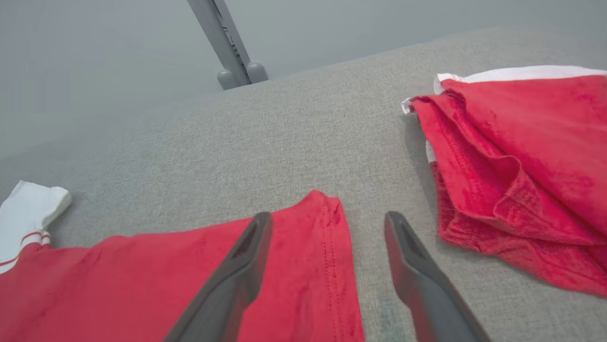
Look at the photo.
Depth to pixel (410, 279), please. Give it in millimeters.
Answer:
The depth is 76 mm.
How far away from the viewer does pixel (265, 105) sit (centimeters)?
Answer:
32.2 cm.
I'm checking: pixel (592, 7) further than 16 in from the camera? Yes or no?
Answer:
Yes
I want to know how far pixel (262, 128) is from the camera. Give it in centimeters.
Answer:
Around 29.0 cm.
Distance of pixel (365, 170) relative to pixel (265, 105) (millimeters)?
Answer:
155 mm or so.
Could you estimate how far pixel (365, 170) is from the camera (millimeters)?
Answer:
Roughly 218 mm from the viewpoint.
